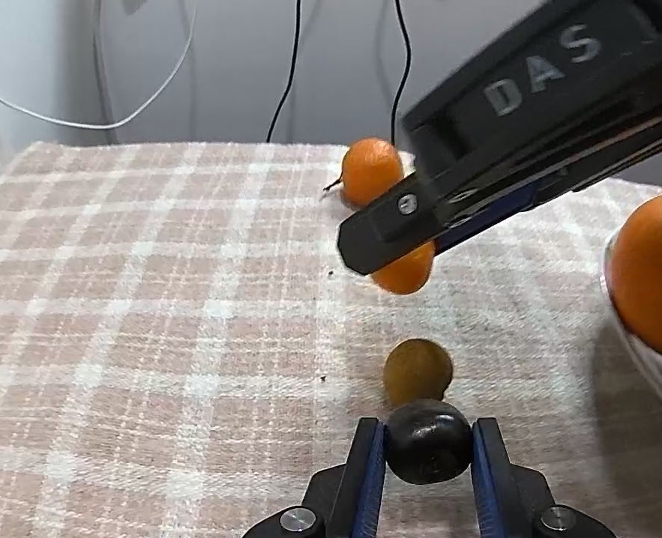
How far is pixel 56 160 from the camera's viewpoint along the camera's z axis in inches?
11.29

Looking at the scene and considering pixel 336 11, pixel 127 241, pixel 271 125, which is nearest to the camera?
pixel 127 241

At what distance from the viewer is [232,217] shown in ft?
0.794

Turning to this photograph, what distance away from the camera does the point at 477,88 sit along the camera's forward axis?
0.069 meters

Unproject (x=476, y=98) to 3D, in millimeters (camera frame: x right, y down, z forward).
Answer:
(23, -29, 70)

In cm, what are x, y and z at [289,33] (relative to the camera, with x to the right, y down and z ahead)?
(-5.1, -23.7, 42.3)

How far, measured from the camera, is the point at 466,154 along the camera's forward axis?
0.251ft

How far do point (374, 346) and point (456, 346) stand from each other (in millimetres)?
35

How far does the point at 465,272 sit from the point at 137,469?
6.71 inches

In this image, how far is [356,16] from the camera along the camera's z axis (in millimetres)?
410

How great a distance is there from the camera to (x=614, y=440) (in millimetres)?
147

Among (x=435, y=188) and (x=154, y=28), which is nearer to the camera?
(x=435, y=188)

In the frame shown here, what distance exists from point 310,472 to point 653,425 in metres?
0.143

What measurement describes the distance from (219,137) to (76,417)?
40.6 cm

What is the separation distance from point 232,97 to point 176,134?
0.080m

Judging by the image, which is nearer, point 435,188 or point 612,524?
point 435,188

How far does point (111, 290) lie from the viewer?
0.200 metres

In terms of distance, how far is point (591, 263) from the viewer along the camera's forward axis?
0.764 ft

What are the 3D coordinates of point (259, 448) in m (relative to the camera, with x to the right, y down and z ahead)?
(-0.026, 0.060, 0.147)

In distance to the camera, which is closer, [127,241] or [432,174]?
[432,174]

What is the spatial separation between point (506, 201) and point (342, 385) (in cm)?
8.8

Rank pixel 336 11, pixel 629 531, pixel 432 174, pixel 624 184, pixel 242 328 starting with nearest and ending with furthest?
pixel 432 174 < pixel 629 531 < pixel 242 328 < pixel 624 184 < pixel 336 11

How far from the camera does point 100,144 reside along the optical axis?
47.5cm
